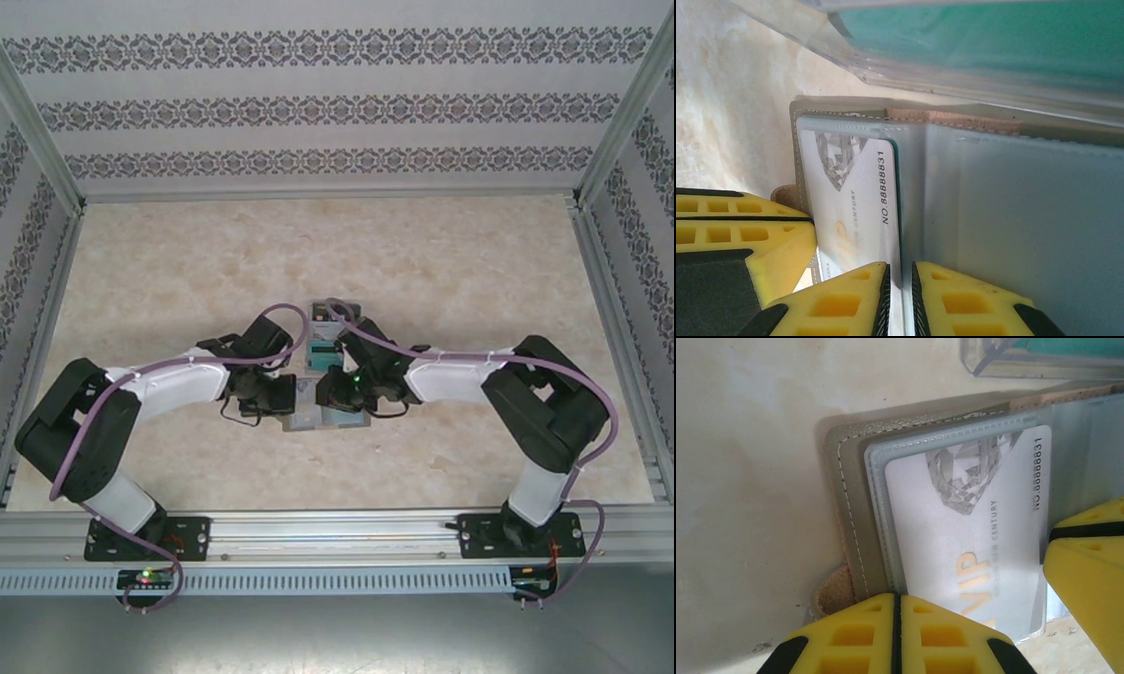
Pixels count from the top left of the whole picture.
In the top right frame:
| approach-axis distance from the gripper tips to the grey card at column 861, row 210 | 0.015 meters |
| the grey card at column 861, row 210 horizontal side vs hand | Left |
